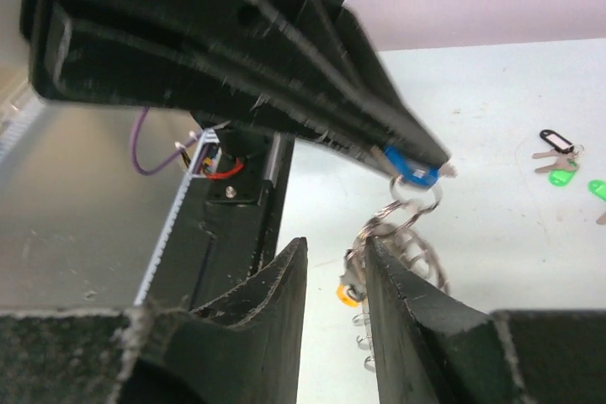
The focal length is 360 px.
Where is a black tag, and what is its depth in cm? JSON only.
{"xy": [563, 146], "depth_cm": 47.0}
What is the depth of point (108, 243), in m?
0.461
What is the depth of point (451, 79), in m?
0.581
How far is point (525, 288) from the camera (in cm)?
37.2
